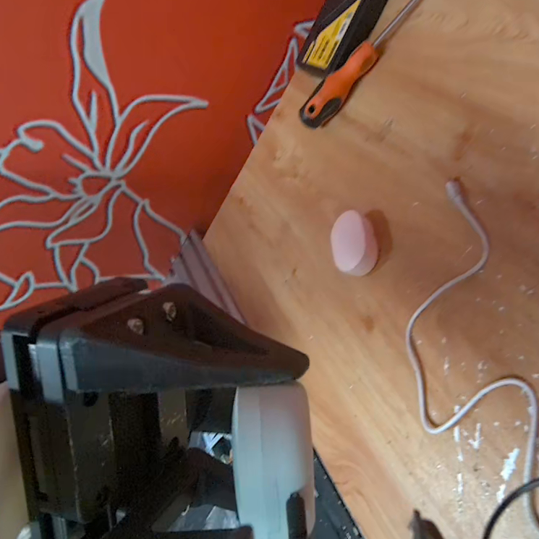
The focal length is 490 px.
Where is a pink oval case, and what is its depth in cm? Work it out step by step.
Location: (355, 242)
Edges: (348, 210), (361, 276)
Span in pixels = sqrt((361 - 348)**2 + (276 - 210)**2) = 67 px
Actual span ~ 6.2 cm
Distance = focal length * actual span / span in pixels = 490 * 6.2 / 67 = 45.3 cm
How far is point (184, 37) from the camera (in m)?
0.619
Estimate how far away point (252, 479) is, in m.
0.155
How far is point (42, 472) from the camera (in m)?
0.171
